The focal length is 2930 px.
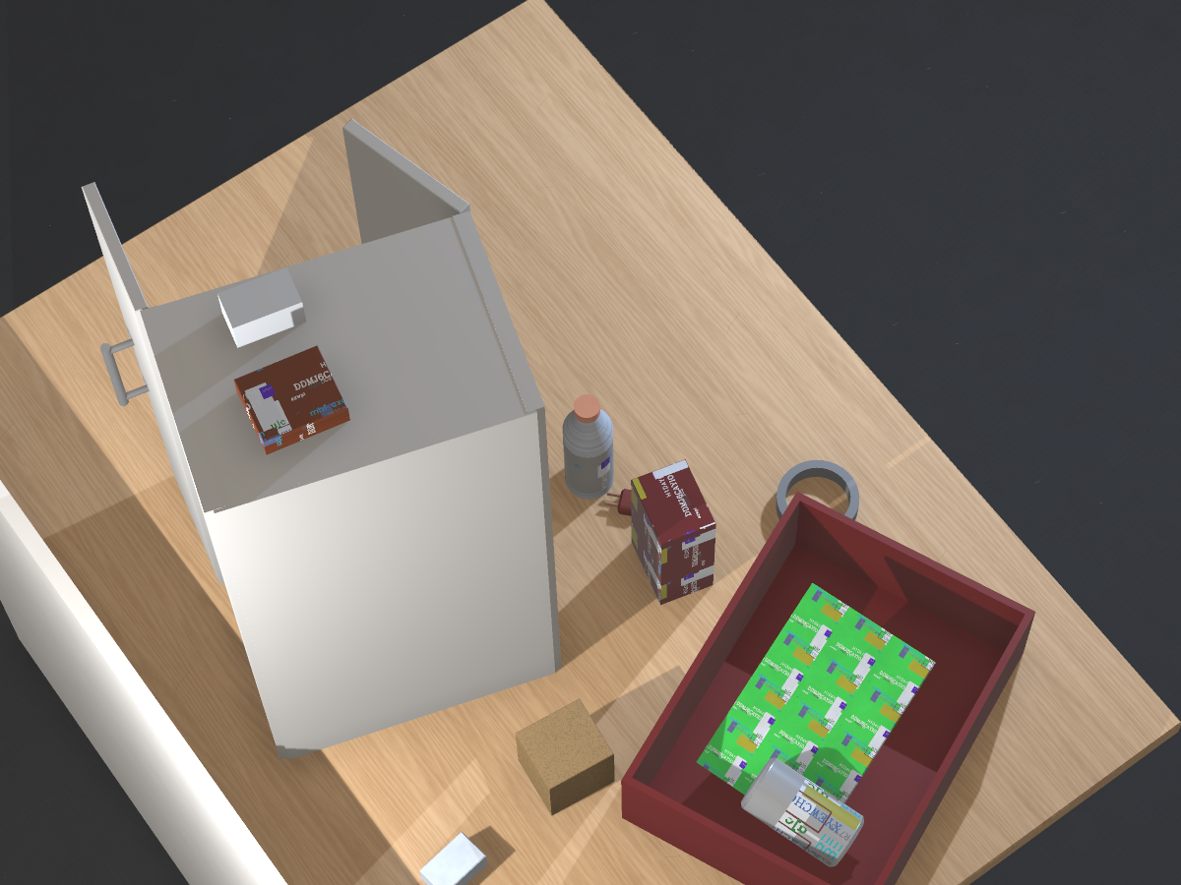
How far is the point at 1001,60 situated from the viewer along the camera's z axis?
4704 mm

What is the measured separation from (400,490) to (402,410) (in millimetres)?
87

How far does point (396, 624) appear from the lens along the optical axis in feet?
10.145

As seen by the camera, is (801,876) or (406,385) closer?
(406,385)

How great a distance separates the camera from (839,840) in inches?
123.95

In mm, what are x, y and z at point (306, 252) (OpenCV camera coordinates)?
(-350, -235, 3614)

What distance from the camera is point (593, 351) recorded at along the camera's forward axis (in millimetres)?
3545

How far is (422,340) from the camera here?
2.817 m

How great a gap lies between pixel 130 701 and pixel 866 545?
0.843 meters

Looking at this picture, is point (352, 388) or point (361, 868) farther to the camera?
point (361, 868)

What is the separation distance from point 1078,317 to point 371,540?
1882mm

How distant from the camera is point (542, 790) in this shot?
10.651 feet

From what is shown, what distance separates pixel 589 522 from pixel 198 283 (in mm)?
581

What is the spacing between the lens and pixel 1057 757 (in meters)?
3.299

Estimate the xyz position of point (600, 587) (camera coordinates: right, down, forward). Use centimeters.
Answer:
(1.2, 16.8, 340.3)

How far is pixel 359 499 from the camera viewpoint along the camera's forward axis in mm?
2812

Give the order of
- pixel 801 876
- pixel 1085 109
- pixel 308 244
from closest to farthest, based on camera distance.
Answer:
pixel 801 876 < pixel 308 244 < pixel 1085 109
